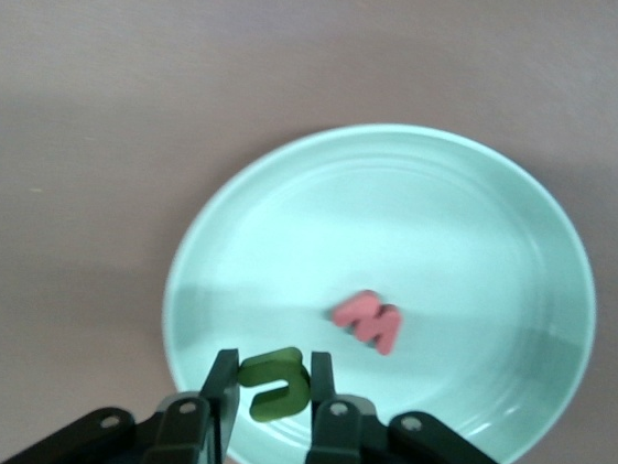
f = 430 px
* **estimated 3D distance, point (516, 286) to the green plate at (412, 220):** 6 centimeters
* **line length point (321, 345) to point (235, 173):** 10 centimeters
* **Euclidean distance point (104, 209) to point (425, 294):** 17 centimeters
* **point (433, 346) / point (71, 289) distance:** 19 centimeters
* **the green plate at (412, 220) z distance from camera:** 21 centimeters
